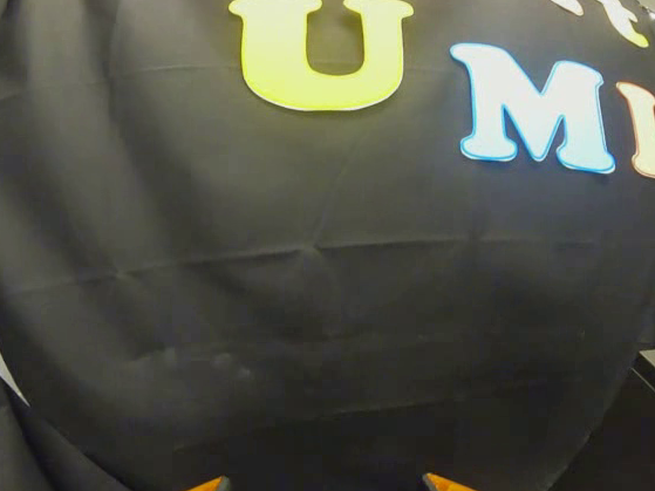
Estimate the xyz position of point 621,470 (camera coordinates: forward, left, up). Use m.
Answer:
(0.168, -0.219, -0.167)

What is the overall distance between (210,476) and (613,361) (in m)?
1.03

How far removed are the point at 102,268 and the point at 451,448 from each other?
2.706 feet

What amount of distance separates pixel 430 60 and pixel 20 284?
2.616 feet

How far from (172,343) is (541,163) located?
758mm

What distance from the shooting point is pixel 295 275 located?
61.6cm

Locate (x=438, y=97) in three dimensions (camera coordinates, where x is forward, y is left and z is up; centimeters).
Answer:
(59.9, -18.4, 30.2)

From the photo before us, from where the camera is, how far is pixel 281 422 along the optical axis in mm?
642

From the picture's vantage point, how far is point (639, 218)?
67.9 centimetres

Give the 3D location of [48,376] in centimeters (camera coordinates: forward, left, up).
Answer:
(50.8, 49.7, -22.8)

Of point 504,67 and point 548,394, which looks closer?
point 504,67

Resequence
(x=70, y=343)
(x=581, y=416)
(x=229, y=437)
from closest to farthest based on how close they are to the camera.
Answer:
1. (x=70, y=343)
2. (x=229, y=437)
3. (x=581, y=416)

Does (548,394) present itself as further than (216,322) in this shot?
Yes

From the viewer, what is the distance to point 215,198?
22.61 inches

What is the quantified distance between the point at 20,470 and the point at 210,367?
1.426 ft

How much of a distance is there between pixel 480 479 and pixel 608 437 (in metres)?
0.78

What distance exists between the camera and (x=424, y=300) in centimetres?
65.2

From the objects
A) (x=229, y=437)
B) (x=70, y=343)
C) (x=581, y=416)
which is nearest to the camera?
(x=70, y=343)

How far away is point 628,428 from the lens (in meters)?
0.18

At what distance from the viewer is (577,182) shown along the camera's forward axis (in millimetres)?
646

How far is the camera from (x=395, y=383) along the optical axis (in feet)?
2.20

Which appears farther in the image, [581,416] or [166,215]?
[581,416]

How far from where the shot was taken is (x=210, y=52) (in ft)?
1.74
